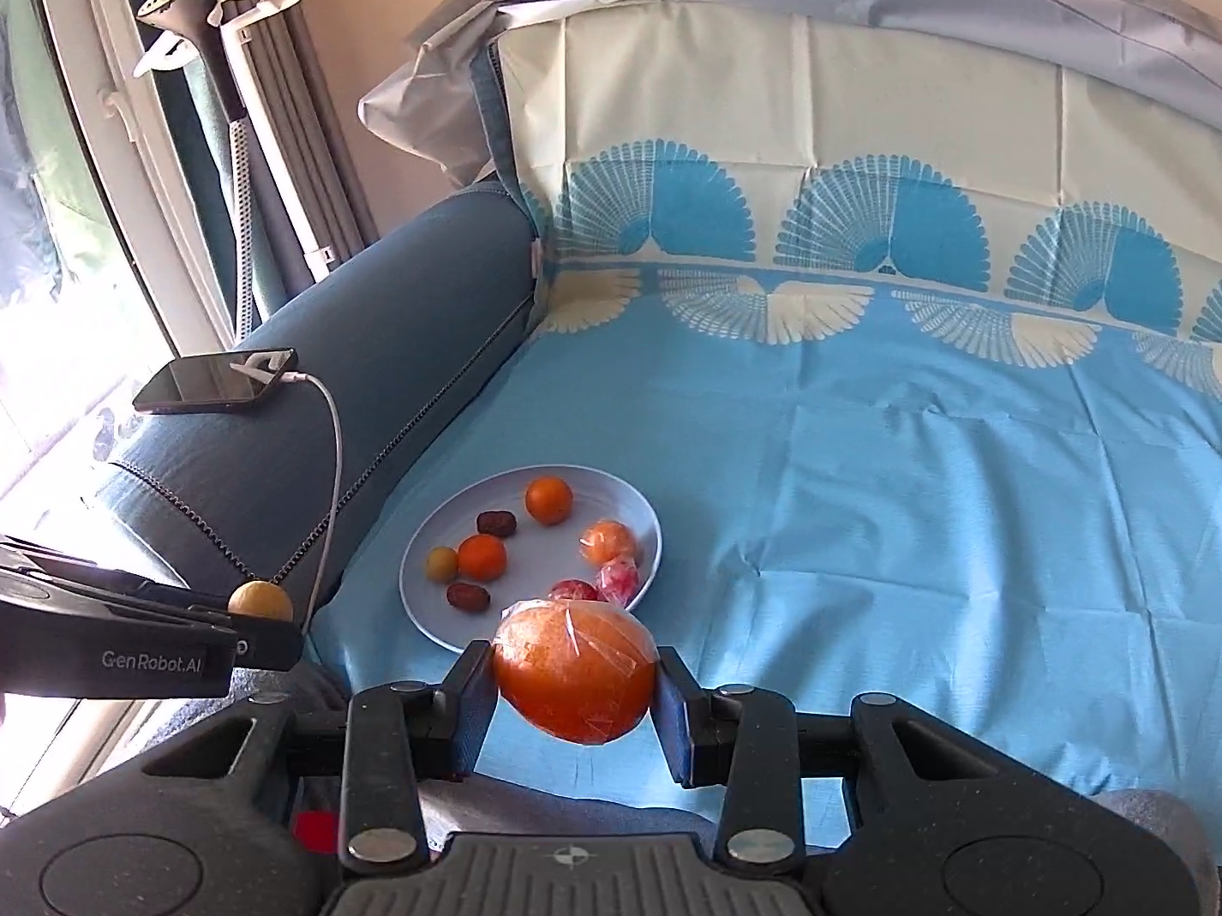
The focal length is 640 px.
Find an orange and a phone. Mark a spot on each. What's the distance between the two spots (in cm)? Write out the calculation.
Orange: at (572, 663), depth ≈ 12.7 cm
Phone: at (191, 385), depth ≈ 49.2 cm
Offset in the image plane ≈ 36.9 cm
Depth offset = 49.2 − 12.7 = 36.5 cm
Total distance = √(offset in the image plane² + depth offset²) = √(36.9² + 36.5²) = 51.9 cm
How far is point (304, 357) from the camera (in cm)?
52.9
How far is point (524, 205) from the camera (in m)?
0.81
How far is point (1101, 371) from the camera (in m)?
0.52
